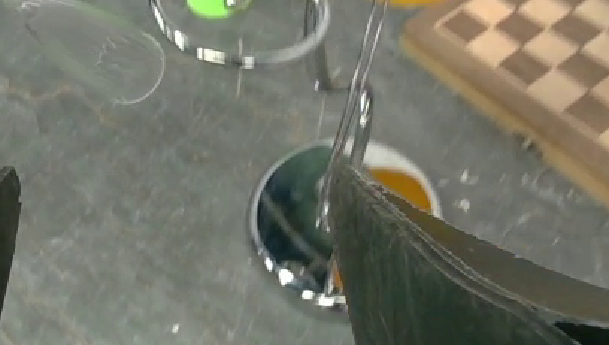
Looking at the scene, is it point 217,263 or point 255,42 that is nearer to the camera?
point 217,263

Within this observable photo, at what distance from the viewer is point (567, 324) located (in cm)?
6.7

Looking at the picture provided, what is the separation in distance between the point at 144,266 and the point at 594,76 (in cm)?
38.1

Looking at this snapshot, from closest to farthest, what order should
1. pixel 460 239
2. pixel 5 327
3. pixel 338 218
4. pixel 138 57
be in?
pixel 460 239 → pixel 338 218 → pixel 5 327 → pixel 138 57

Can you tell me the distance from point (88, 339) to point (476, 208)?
30.4cm

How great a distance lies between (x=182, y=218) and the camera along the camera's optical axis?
519mm

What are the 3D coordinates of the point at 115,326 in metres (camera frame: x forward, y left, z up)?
(0.474, 0.140, -0.114)

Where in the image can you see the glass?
(100, 50)

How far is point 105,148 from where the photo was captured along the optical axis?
0.559 meters

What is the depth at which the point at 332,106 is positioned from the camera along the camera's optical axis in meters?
0.572

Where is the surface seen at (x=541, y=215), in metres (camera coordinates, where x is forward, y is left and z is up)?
(0.512, -0.167, -0.029)

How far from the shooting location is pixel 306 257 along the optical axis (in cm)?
48.8

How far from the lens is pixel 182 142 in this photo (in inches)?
22.02

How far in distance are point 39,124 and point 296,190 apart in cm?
25.8

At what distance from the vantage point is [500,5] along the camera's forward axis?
59.1 centimetres

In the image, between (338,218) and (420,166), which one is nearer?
(338,218)

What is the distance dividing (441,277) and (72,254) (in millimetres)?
464

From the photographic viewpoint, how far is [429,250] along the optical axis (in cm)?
9.9
